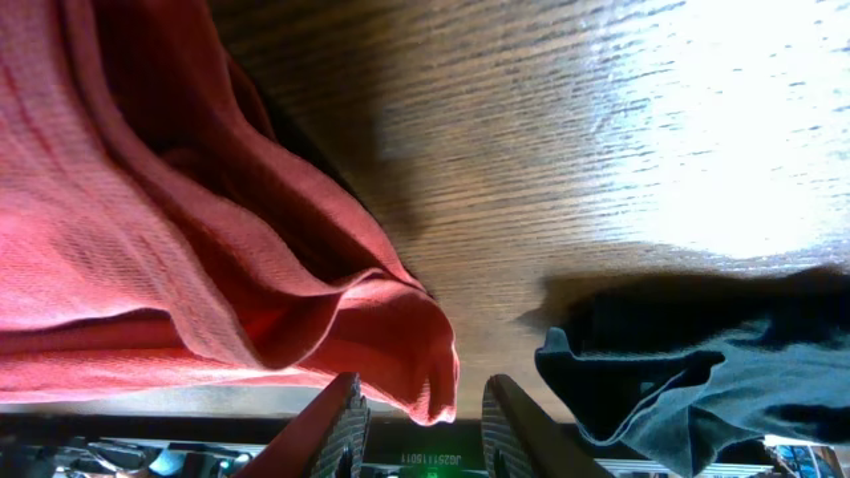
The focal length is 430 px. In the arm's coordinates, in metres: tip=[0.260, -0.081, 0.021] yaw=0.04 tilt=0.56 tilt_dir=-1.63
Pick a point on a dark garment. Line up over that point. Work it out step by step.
Dark garment: pixel (683, 377)
Where the gripper would land: (429, 268)
Gap right in the image ~ 0.084 m
Gap up in the image ~ -0.044 m
Image right, in the arm's axes = (cos(yaw), sin(yaw)) = (cos(0.04), sin(0.04)) = (0.999, 0.040)
Image up, in the arm's axes = (-sin(yaw), cos(yaw)) = (-0.040, 0.999)
Move = gap right * image right + gap up * image up = 0.084 * (0.999, 0.040) + (-0.044) * (-0.040, 0.999) = (0.086, -0.041) m
Goal = tip + move = (0.260, -0.081) + (0.086, -0.041) = (0.346, -0.122) m
Distance to move = sqrt(0.086**2 + (-0.041)**2) = 0.095 m
Already lined up (within 0.02 m)? 0.095 >= 0.02, so no
